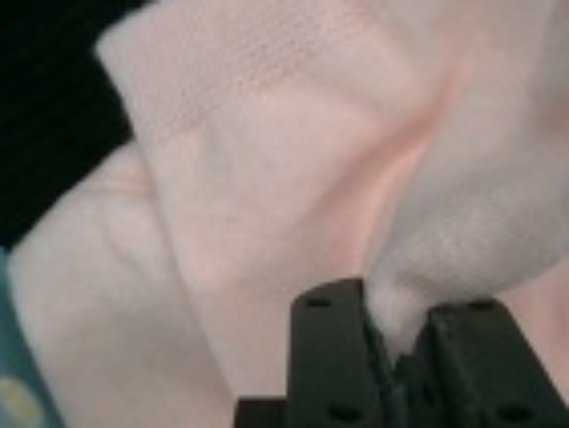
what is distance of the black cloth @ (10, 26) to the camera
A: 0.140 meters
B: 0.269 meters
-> A
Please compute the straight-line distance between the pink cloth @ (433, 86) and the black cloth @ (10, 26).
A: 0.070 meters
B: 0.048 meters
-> A
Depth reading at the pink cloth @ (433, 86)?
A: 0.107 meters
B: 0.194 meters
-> A
